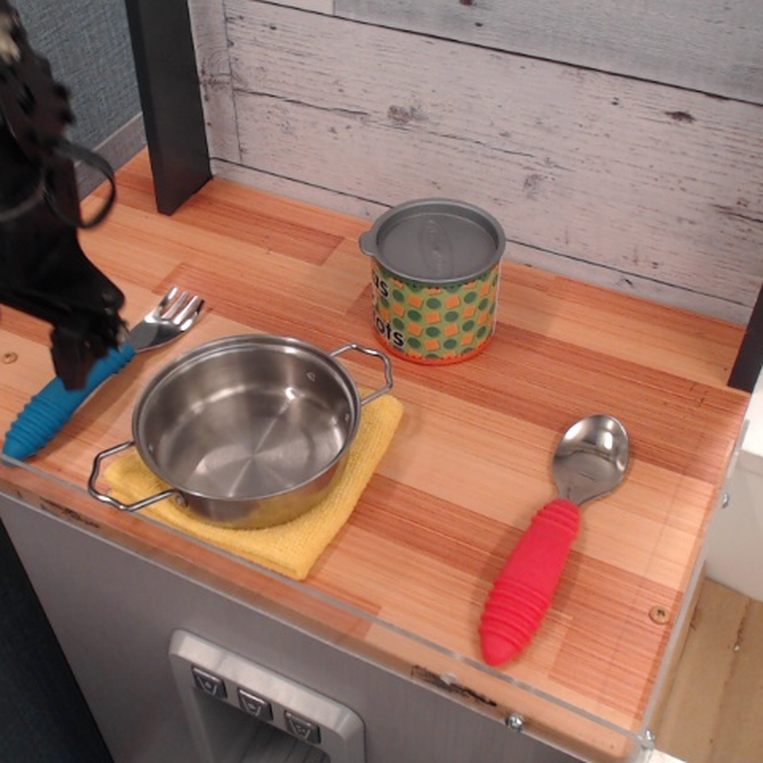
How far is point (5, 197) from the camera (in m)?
0.344
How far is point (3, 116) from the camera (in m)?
0.311
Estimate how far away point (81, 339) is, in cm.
39.2
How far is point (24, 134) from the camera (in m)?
0.324
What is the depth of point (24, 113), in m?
0.320
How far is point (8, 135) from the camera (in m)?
0.330
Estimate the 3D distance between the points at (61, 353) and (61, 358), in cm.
0.4
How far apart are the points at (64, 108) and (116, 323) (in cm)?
8.9
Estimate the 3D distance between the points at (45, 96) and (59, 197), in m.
0.057
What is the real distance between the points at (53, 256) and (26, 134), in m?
0.078
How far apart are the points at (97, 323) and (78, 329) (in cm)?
0.8
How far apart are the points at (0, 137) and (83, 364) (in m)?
0.110
